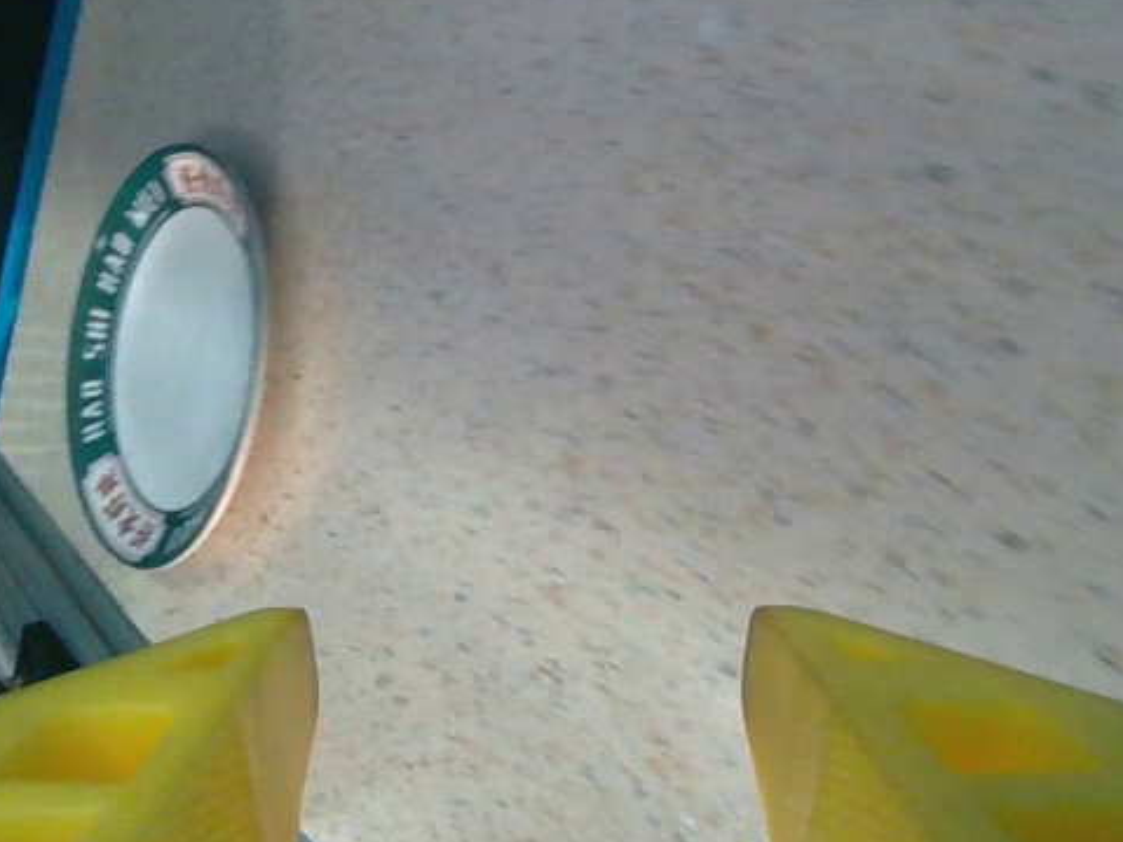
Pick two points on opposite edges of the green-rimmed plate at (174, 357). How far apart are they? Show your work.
Physical span ≈ 17.7 cm
Edges: (153, 569), (178, 145)
Apparent span = sqrt((178 - 153)^2 + (569 - 145)^2) = 425 px
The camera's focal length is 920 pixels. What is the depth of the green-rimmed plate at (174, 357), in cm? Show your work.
Distance = focal length * physical span / apparent span = 920 * 17.7 / 425 = 38.3 cm
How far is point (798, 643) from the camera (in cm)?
7.9
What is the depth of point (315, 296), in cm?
34.3
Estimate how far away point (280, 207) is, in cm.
36.6
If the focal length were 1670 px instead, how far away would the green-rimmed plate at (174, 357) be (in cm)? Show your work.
Distance = focal length * physical span / apparent span = 1670 * 17.7 / 425 = 69.6 cm
